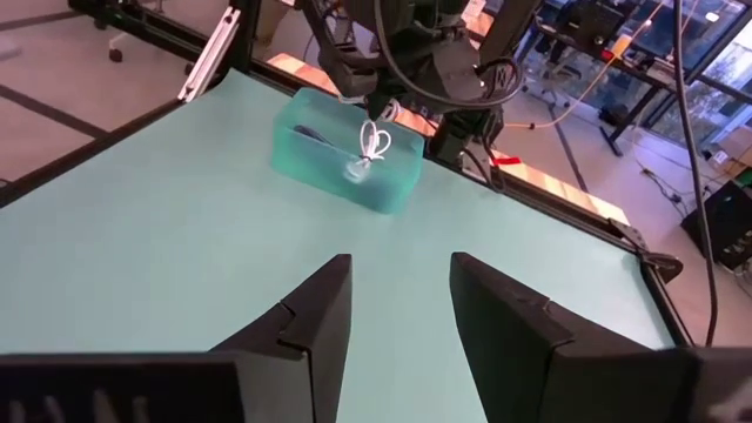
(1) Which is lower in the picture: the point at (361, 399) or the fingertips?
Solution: the point at (361, 399)
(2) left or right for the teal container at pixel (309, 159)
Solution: left
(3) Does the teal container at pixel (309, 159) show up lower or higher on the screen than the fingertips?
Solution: higher
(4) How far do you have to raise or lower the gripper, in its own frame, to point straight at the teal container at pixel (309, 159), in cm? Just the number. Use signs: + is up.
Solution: -5.0
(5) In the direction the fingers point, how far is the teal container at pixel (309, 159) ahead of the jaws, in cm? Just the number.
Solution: 34.8
